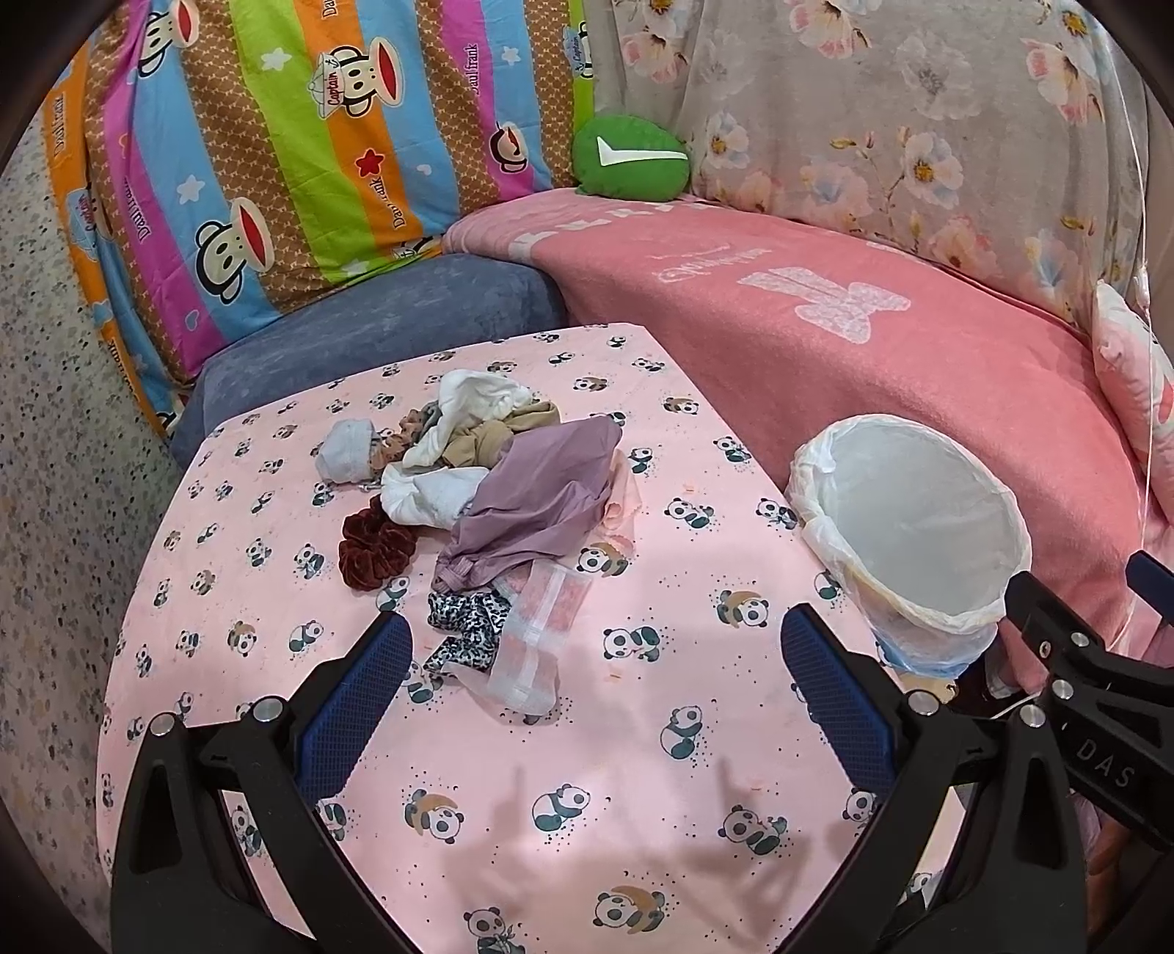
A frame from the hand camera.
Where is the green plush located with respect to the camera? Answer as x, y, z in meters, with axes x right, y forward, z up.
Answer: [0.034, 1.036, 0.969]
